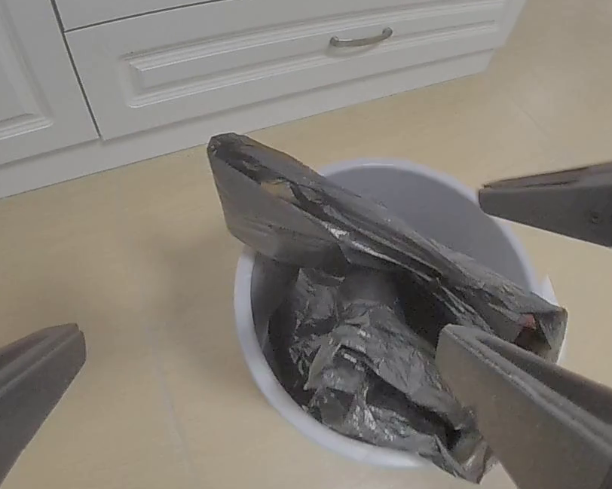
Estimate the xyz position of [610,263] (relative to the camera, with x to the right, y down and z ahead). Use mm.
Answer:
(526, 60, 605)

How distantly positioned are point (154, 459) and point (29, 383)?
1.340 feet

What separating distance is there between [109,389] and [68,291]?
14.1 cm

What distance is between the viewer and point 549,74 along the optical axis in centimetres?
83.3

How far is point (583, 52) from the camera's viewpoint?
0.921 meters

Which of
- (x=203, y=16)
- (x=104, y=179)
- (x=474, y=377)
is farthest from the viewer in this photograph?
(x=104, y=179)

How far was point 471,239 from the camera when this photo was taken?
0.339m

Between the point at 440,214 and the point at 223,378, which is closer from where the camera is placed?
the point at 440,214

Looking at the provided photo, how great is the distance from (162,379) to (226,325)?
10.1 centimetres

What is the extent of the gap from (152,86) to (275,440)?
1.487ft

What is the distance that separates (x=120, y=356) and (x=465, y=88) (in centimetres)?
78.7

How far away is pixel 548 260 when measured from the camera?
59.0cm

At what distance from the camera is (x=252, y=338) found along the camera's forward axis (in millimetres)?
249

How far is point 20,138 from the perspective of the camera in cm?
41.3

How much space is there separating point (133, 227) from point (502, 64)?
0.870m

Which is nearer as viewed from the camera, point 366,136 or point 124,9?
point 124,9

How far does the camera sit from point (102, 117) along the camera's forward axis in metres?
0.449

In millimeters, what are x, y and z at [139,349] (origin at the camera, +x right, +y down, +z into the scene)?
(-197, 134, 456)

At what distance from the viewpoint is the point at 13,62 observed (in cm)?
32.0

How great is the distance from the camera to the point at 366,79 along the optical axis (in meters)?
0.631

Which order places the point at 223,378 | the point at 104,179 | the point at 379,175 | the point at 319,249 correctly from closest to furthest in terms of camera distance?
the point at 319,249 → the point at 379,175 → the point at 223,378 → the point at 104,179

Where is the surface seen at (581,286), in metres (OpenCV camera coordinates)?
(0.439, 0.088, 0.576)

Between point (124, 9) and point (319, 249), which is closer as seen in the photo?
point (319, 249)
